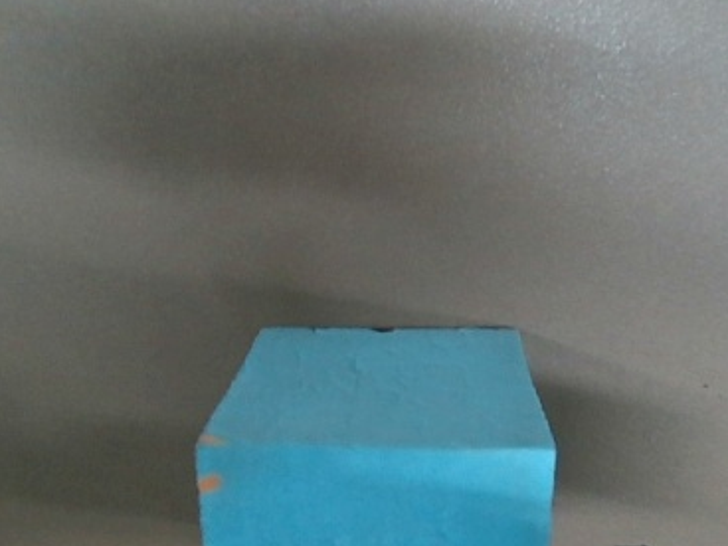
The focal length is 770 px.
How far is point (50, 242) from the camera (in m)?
0.175
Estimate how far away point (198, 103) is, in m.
0.167
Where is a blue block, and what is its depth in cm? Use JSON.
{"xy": [376, 465], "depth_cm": 13.0}
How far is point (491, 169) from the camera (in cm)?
17.1
